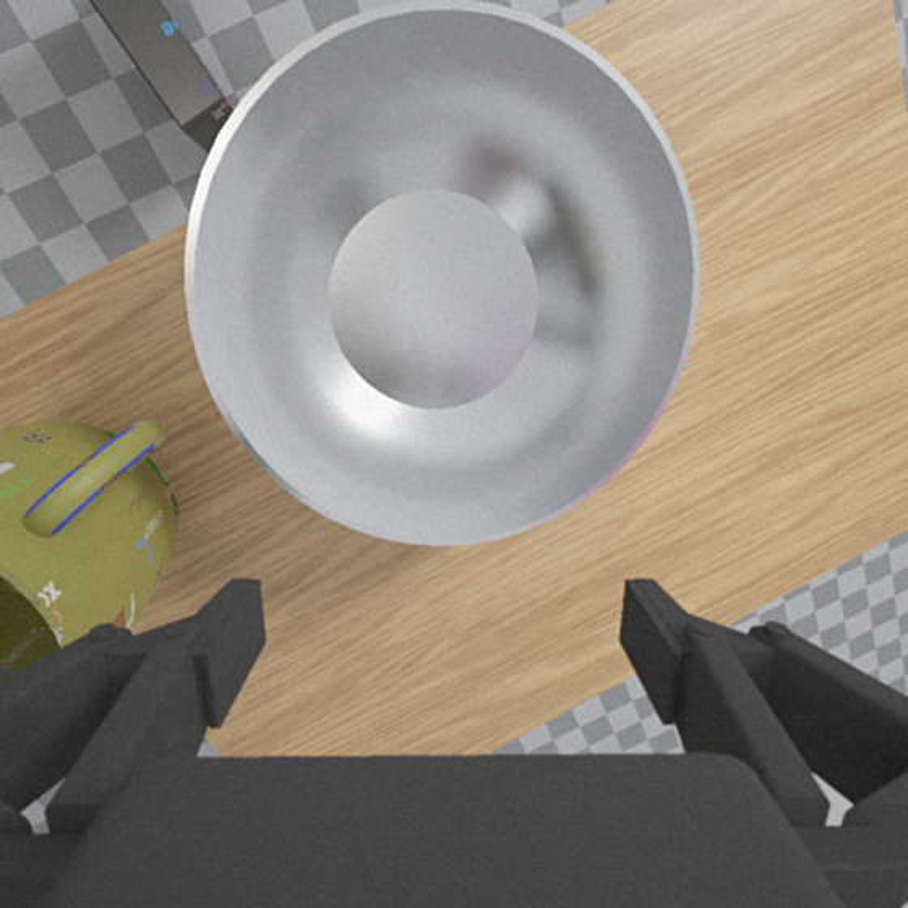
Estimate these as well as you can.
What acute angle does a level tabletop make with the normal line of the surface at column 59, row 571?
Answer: 0 degrees
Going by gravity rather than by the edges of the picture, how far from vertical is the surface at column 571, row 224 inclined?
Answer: 47 degrees
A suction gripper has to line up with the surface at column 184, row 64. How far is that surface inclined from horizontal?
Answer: 0 degrees
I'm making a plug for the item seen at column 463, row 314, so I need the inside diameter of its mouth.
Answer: 6 inches
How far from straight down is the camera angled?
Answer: 21 degrees
